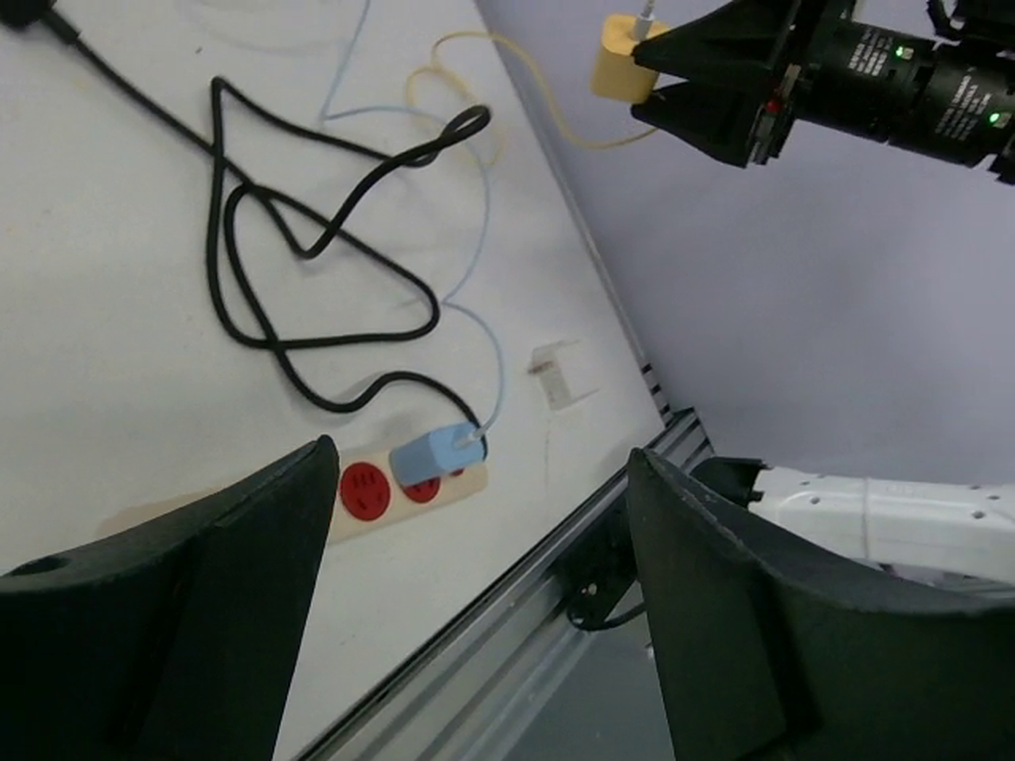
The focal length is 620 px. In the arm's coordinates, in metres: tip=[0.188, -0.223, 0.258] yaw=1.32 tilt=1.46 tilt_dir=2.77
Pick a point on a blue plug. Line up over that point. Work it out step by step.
Blue plug: at (441, 452)
Going straight down, the gripper lands at: (124, 594)
Gap right in the picture ≈ 0.130 m
Gap up in the picture ≈ 0.095 m
Picture right, in the arm's axes = (cos(yaw), sin(yaw)) = (cos(1.32), sin(1.32)) = (0.248, 0.969)
Picture up, in the arm's axes = (-sin(yaw), cos(yaw)) = (-0.969, 0.248)
Move = gap right × picture right + gap up × picture up = 0.130 × (0.248, 0.969) + 0.095 × (-0.969, 0.248) = (-0.060, 0.150) m
New position = tip + move = (0.188, -0.223) + (-0.060, 0.150) = (0.128, -0.073) m
Distance to move = √((-0.060)² + 0.150²) = 0.162 m
Lined up already (within 0.02 m)? 0.162 ≥ 0.02, so no
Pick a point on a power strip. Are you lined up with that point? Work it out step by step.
Power strip: at (371, 500)
Going straight down, the gripper lands at: (124, 594)
Gap right in the picture ≈ 0.113 m
Gap up in the picture ≈ 0.070 m
Picture right, in the arm's axes = (cos(yaw), sin(yaw)) = (cos(1.32), sin(1.32)) = (0.248, 0.969)
Picture up, in the arm's axes = (-sin(yaw), cos(yaw)) = (-0.969, 0.248)
Move = gap right × picture right + gap up × picture up = 0.113 × (0.248, 0.969) + 0.070 × (-0.969, 0.248) = (-0.040, 0.127) m
New position = tip + move = (0.188, -0.223) + (-0.040, 0.127) = (0.148, -0.096) m
Distance to move = √((-0.040)² + 0.127²) = 0.133 m
Lined up (within 0.02 m)? 0.133 ≥ 0.02, so no
